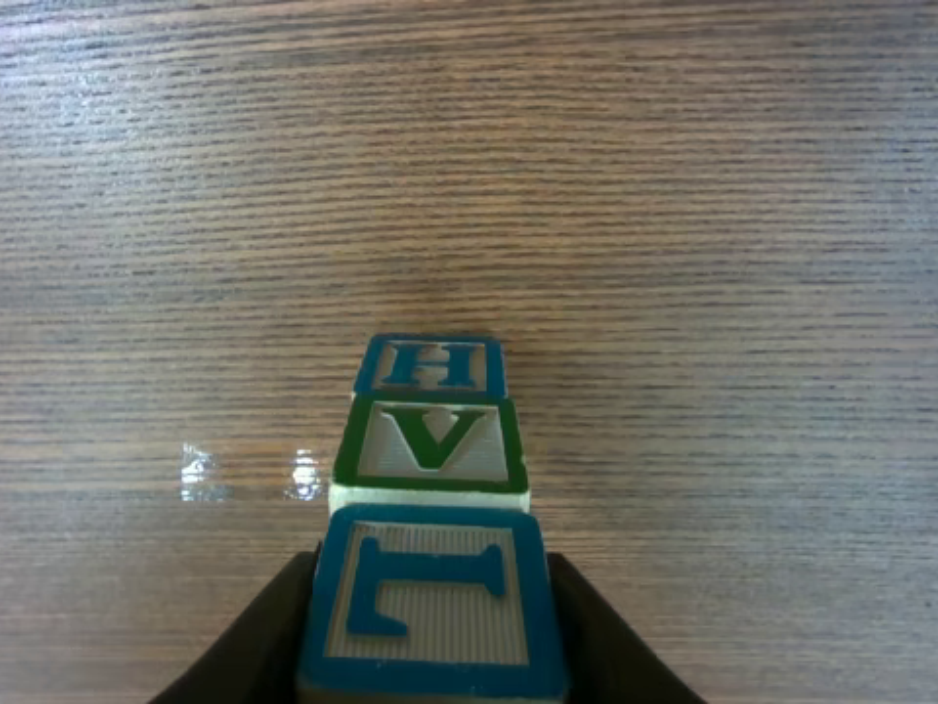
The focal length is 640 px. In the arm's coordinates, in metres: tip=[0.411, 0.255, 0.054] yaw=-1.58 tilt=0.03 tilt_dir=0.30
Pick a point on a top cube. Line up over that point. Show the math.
Top cube: at (444, 364)
Going straight down, the gripper lands at: (435, 391)
Offset right in the picture: about 0.002 m
Offset up in the picture: about 0.016 m
Picture right, in the arm's axes = (cos(yaw), sin(yaw)) = (cos(-1.58), sin(-1.58)) = (-0.009, -1.000)
Picture up, in the arm's axes = (-sin(yaw), cos(yaw)) = (1.000, -0.009)
Move = offset right * picture right + offset up * picture up = 0.002 * (-0.009, -1.000) + 0.016 * (1.000, -0.009) = (0.016, -0.002) m
New position = tip + move = (0.411, 0.255) + (0.016, -0.002) = (0.427, 0.253) m
Length of the move = sqrt(0.016^2 + (-0.002)^2) = 0.016 m
Already lined up (within 0.02 m)? 0.016 < 0.02, so yes
